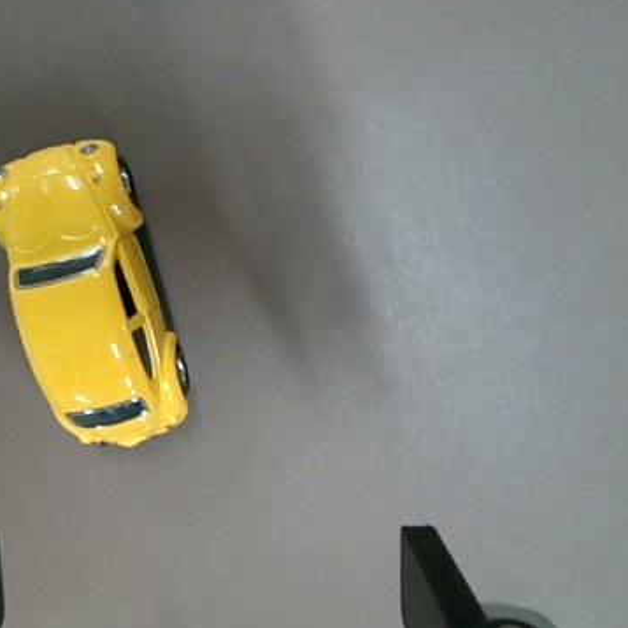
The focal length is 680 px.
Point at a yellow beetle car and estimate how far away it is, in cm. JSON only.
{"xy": [62, 213], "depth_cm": 20.8}
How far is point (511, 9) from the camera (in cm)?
21.2
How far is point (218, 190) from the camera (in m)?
0.230
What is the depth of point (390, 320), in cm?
23.5
